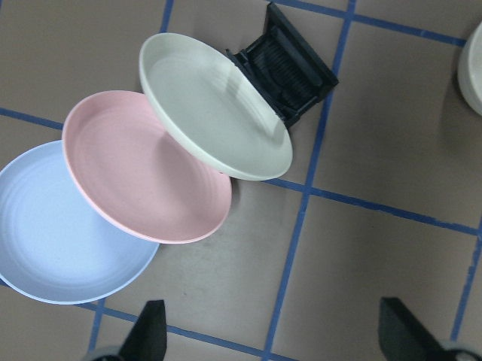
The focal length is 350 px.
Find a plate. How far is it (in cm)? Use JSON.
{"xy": [201, 97], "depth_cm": 40.9}
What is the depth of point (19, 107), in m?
0.49
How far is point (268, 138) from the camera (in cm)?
44.3
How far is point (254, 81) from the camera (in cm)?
45.5
